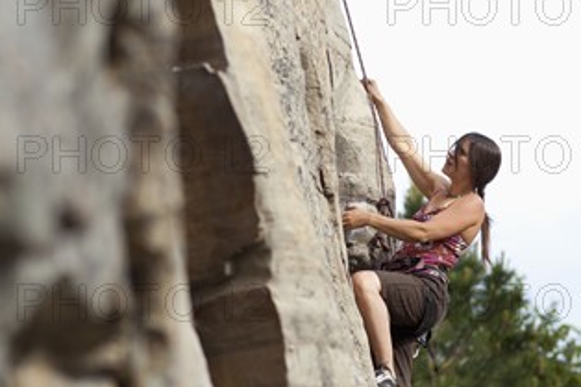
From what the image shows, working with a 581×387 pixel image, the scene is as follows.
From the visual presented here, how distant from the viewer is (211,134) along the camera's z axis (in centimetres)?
710

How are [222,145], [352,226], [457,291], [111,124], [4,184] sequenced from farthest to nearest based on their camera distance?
[457,291] → [352,226] → [222,145] → [111,124] → [4,184]

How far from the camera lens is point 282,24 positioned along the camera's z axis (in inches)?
332

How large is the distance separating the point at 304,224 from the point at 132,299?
2.50 meters

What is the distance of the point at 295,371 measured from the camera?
732 centimetres

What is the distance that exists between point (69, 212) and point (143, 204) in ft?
2.22

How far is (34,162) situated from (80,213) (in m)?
0.34

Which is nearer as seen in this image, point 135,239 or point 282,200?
point 135,239

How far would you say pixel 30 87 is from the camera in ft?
14.9

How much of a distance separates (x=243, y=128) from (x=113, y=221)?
7.13ft

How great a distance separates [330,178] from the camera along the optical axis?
891cm

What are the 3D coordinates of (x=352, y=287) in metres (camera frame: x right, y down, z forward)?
(0.34, 0.52, 9.11)

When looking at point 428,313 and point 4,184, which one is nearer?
point 4,184

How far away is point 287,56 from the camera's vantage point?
330 inches

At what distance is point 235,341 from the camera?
7326 mm

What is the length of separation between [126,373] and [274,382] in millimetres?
2181

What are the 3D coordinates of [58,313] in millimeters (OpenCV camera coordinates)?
(-665, 345, 4659)

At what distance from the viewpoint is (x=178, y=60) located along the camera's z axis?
23.4ft

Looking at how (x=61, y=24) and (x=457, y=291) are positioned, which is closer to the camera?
(x=61, y=24)

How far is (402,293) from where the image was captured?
30.8 feet

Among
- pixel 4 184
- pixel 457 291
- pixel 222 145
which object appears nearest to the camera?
pixel 4 184

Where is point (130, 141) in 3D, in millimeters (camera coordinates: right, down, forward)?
(-505, -164, 5157)

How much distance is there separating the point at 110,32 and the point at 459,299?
24.0 m
